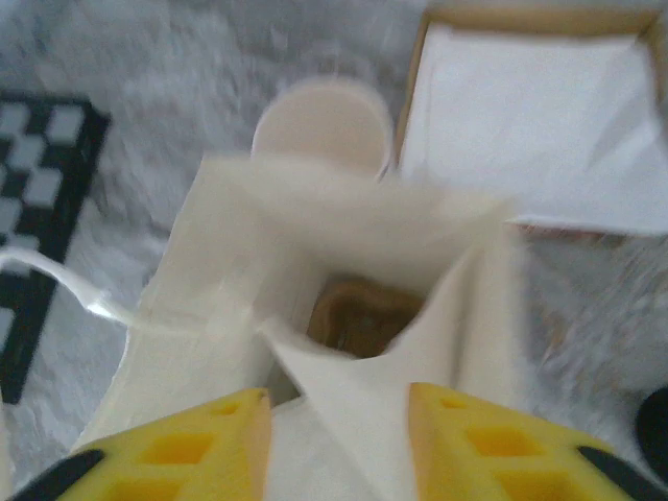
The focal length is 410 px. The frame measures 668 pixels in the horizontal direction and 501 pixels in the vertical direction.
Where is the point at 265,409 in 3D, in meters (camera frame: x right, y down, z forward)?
(-0.015, 0.035, 0.089)

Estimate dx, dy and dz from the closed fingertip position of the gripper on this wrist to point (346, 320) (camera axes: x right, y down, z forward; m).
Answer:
(0.008, 0.028, 0.275)

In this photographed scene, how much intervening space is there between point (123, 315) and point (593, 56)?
0.459 meters

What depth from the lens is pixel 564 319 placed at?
1.189 feet

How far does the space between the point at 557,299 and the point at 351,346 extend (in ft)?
0.632

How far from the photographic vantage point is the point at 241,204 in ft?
0.584

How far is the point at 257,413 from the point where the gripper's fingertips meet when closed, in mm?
21

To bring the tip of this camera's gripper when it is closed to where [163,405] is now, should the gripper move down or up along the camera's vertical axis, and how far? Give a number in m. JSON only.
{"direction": "down", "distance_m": 0.027}

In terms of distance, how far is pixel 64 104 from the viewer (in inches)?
19.03

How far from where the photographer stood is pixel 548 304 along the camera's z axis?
36.8 centimetres

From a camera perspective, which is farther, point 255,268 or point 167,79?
point 167,79

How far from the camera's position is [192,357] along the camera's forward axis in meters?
0.179

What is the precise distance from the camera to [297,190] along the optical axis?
0.158 meters

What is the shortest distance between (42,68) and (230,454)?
0.701 metres

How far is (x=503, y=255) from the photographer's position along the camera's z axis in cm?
12.8

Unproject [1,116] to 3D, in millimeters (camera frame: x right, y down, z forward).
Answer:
(-411, -166, 497)

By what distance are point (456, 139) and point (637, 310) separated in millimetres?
221

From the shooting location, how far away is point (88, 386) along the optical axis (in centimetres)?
43.0

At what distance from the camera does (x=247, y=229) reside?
0.191 meters

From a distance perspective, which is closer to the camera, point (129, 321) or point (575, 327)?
point (129, 321)

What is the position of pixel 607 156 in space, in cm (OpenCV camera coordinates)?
(23.0, -8.0, 34.0)

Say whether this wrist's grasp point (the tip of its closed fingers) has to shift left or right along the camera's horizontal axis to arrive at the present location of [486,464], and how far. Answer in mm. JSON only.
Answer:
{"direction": "right", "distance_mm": 21}

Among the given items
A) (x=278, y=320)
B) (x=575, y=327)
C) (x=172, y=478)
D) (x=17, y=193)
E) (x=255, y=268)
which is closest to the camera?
(x=172, y=478)

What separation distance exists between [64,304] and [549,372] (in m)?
0.510

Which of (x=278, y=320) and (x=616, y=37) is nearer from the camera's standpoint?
(x=278, y=320)

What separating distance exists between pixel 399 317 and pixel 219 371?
0.646 feet

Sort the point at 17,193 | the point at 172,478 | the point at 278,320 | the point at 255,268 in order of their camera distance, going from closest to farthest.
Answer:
the point at 172,478, the point at 255,268, the point at 278,320, the point at 17,193
